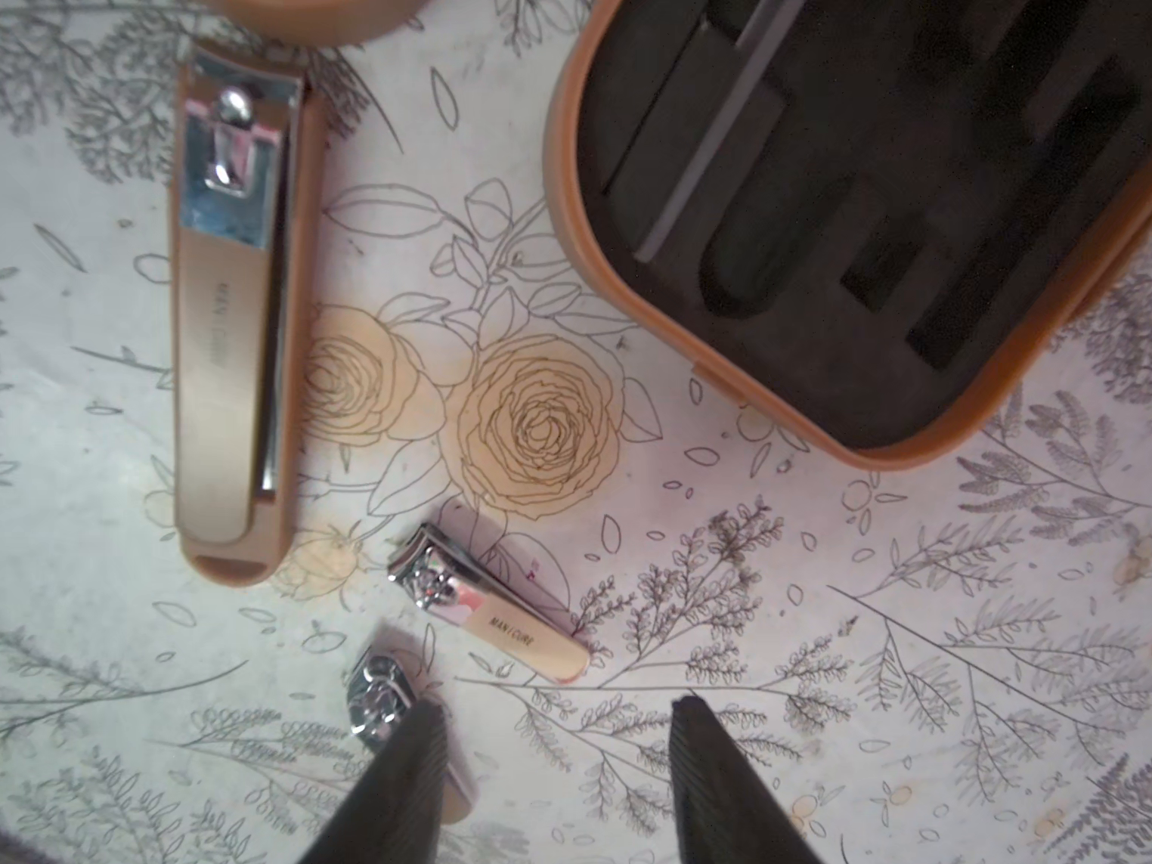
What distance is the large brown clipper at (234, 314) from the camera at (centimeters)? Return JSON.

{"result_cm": 8.3}

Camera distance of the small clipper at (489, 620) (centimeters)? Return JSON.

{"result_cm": 11.5}

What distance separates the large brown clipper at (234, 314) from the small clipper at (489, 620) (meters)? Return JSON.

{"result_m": 0.075}

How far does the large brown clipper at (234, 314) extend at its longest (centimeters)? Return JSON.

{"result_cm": 8.8}

